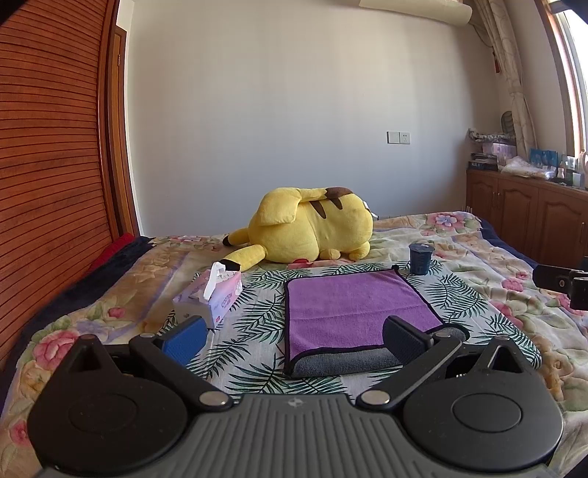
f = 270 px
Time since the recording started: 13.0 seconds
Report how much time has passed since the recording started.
13.0 seconds
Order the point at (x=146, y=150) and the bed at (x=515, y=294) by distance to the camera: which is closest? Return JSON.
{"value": "bed at (x=515, y=294)"}
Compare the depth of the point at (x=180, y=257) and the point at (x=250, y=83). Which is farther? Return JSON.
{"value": "point at (x=250, y=83)"}
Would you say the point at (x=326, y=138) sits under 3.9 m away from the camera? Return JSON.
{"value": true}
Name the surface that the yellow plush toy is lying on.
the bed
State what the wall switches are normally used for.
turning lights or devices on and off
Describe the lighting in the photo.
The room is lit by soft daylight coming from the window on the right.
